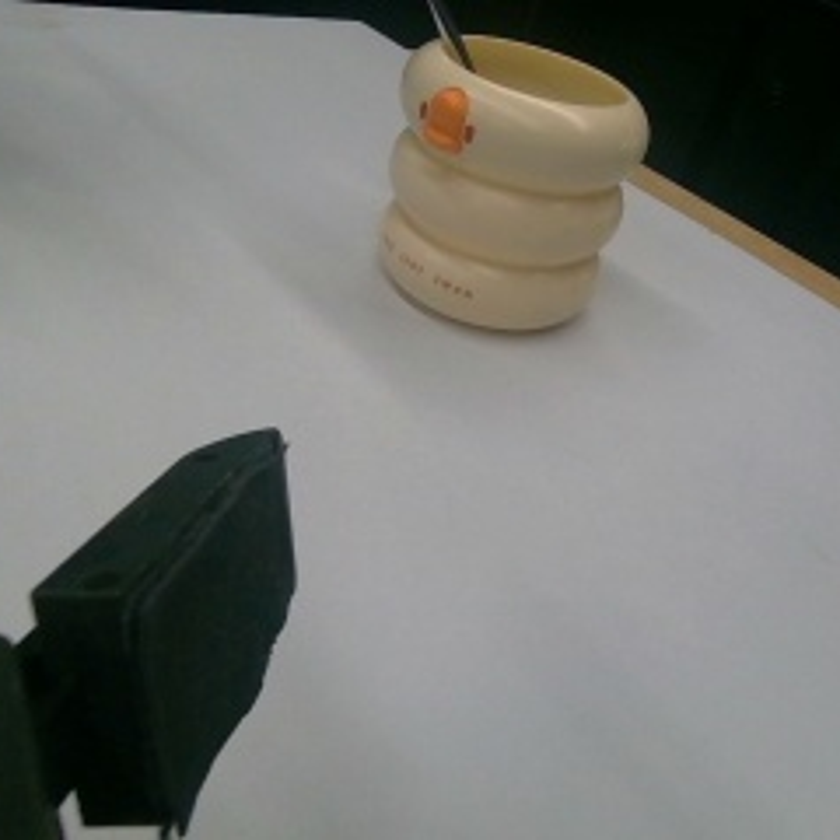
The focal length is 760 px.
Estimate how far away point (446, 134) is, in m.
0.28
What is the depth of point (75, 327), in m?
0.27
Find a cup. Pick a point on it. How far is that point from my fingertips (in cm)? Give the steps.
Where the fingertips would meet: at (580, 464), depth ~ 11.2 cm
Cup: at (519, 148), depth ~ 27.8 cm
Forward = object depth - fingertip depth = 27.8 - 11.2 = 16.6 cm
Right of the fingertips ~ -0.9 cm
Down from the fingertips ~ -10.6 cm
Total distance = sqrt(forward**2 + right**2 + down**2) = sqrt(16.6**2 + (-0.9)**2 + (-10.6)**2) = 19.7 cm
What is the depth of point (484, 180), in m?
0.29
